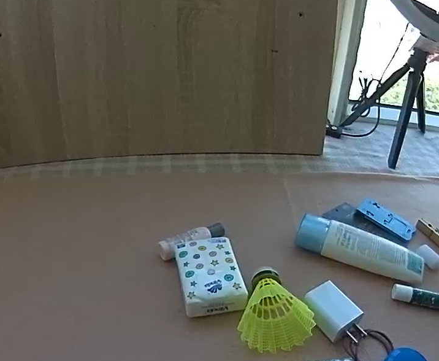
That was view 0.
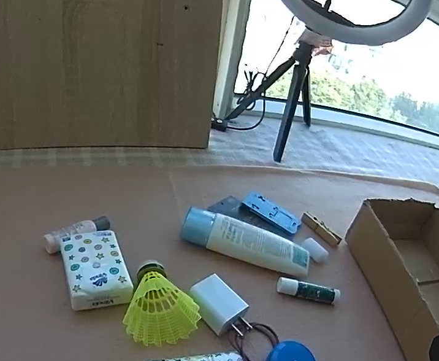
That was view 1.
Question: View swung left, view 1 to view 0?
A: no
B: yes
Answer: B

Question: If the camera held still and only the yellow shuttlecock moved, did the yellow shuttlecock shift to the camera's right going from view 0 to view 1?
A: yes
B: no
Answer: B

